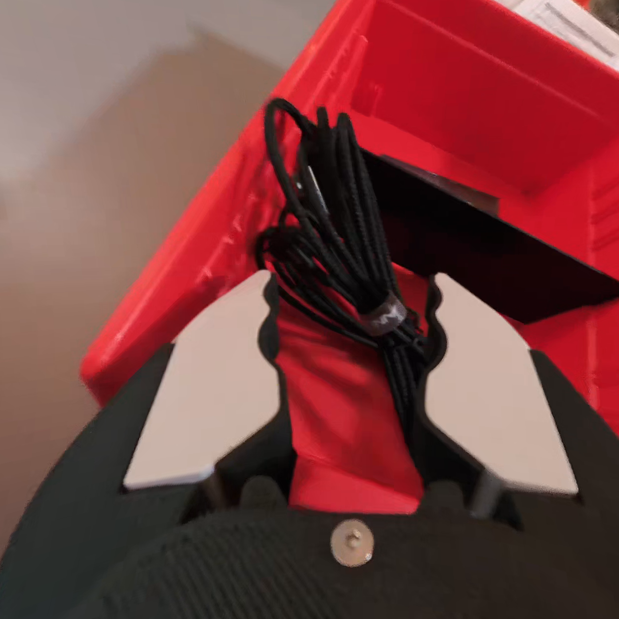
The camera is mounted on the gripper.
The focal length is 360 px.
- What's the range from the camera to the red plastic bin at <504, 91>?
- Measured from the camera, the red plastic bin at <504, 91> is 0.235 meters away.
- Which is at a greater distance from the camera, the spot at <400, 334> or the spot at <100, 225>?
- Seen from the camera, of the spot at <400, 334> and the spot at <100, 225> the further one is the spot at <100, 225>.
- how about the spot at <85, 176>, is it farther than 0.39 meters from the camera
- no
- distance camera the spot at <311, 54>
- From the lens, the spot at <311, 54> is about 0.153 meters away.
- Is the spot at <394, 112> or the spot at <255, 405> the nearer one?
- Comparing the spot at <394, 112> with the spot at <255, 405>, the nearer to the camera is the spot at <255, 405>.
- In this photo, does the spot at <17, 75> lie less than 0.16 meters from the point the shot was taken from?
- no
- What's the 3D distance the red plastic bin at <504, 91> to the spot at <400, 334>?
- The distance separating the red plastic bin at <504, 91> and the spot at <400, 334> is roughly 0.202 meters.
- Not the pixel distance, the real one: how far is the spot at <394, 112> from the spot at <17, 75>?
- The spot at <394, 112> and the spot at <17, 75> sit about 0.255 meters from each other.
